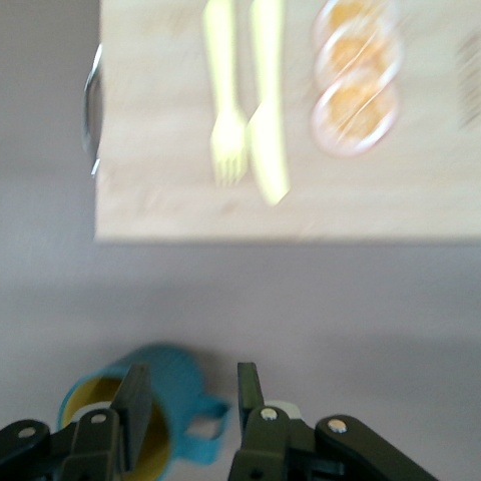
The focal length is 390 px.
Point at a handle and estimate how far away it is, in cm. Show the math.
Pixel: (93, 115)
Opposite edges: (93, 61), (93, 175)
Span in pixels = 175 - 61 = 114 px
Actual span ≈ 10.6 cm
Depth = focal length × actual span / span in pixels = 390 × 10.6 / 114 = 36.3 cm
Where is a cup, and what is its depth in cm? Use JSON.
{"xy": [180, 401], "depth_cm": 25.2}
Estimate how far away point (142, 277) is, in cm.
34.6
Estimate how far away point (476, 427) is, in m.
0.294
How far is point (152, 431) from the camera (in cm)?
25.8
